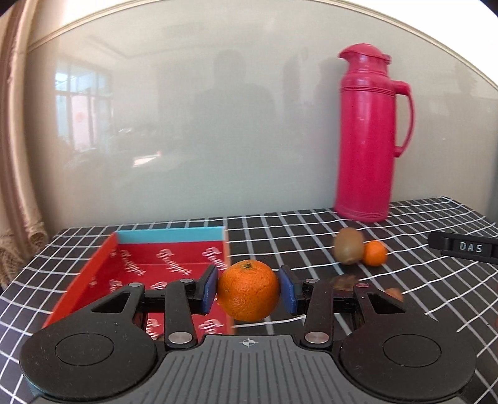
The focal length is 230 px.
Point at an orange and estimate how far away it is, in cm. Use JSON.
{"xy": [248, 290], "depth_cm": 12.0}
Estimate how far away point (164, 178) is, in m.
0.489
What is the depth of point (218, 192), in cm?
51.5
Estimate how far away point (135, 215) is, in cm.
50.8
